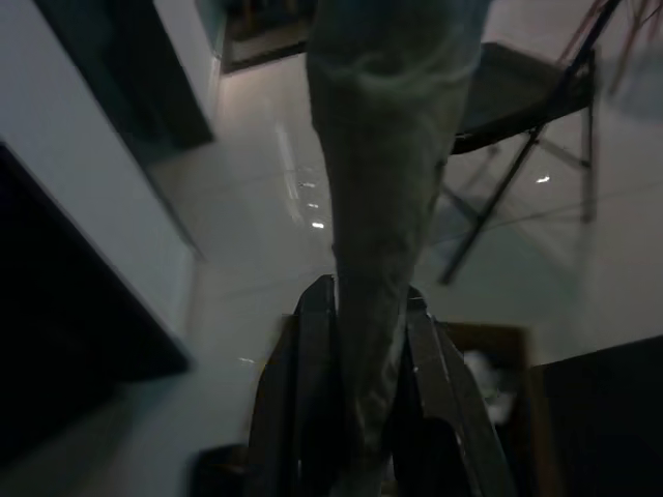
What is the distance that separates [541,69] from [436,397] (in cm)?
95.3

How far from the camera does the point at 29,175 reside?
2.082ft

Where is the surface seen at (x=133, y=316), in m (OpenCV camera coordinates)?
(-0.375, 0.129, 0.779)

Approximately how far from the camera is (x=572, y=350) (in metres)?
0.764

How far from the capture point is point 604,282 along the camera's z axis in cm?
84.1

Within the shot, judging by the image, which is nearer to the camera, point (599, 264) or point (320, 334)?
point (320, 334)

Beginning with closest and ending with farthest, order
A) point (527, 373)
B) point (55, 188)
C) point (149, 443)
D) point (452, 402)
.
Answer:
1. point (452, 402)
2. point (527, 373)
3. point (55, 188)
4. point (149, 443)

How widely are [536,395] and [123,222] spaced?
2.663ft

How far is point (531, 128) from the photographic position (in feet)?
2.530

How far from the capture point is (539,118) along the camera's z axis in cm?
76.1

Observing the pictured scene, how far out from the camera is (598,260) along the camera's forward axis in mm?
877

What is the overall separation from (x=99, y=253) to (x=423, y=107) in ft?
2.692

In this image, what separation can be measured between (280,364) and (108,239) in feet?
2.723

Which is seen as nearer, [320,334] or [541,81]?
[320,334]

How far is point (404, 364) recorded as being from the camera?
0.071 m

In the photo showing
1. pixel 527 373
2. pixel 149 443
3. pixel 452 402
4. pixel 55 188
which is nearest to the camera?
pixel 452 402

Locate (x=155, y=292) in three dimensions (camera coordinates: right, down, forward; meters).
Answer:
(-0.373, 0.093, 0.878)

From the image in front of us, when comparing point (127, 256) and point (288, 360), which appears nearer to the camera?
point (288, 360)

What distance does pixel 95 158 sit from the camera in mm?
822

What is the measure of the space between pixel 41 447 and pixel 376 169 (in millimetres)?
1105

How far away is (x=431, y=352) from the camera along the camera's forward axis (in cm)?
7.3

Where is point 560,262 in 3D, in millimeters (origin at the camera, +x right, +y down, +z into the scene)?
(515, 29, 892)

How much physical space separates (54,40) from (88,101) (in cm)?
12.3
